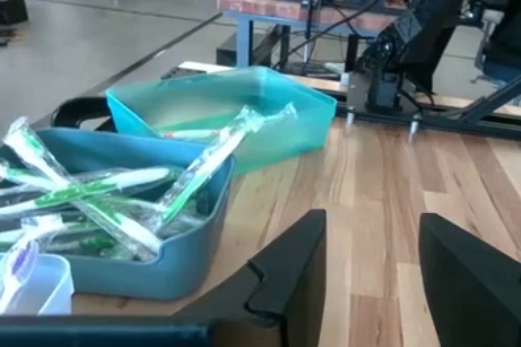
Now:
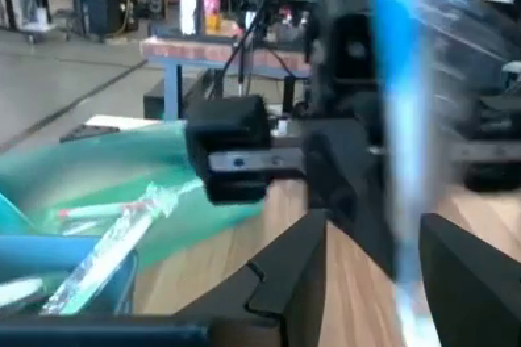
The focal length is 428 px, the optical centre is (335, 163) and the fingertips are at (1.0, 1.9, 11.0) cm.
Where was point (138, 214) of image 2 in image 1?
[234, 129]
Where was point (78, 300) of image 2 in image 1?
[193, 185]
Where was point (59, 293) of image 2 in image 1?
[180, 180]
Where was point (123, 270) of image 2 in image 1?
[223, 168]
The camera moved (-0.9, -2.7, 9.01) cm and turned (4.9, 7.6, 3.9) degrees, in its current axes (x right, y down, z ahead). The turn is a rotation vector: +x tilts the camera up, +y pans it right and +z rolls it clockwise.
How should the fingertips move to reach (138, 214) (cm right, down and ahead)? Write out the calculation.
Same point in image 1: (234, 129)
Lens distortion: small
Corrected for the turn = (234, 129) rotated by (-4.9, -7.6, -3.9) degrees = (171, 174)
Shift in y = 174 − 214 = -40 px
Pixels from centre = 174 − 163 = 11 px
Depth = (focal length × move down − pixels from centre × move ahead) ÷ shift = (428 × (-2.7) − 11 × 9.01) ÷ (-40) = (-1155.6 − 99.11) ÷ (-40) = -1254.71 ÷ (-40) = 31.4 cm
Right of the camera = (x − centre x) × depth ÷ focal length = (138 − 335) × 31.4 ÷ 428 = -14.5 cm
Down from the camera = (y − centre y) × depth ÷ focal length = (214 − 163) × 31.4 ÷ 428 = 3.7 cm
From the fingertips = (right, down, depth) − fingertips = (-14.5, 3.7, 31.4) − (1.0, 1.9, 11.0) = (-15.5, 1.8, 20.4) cm
If I closed now, would that point be between the fingertips? no
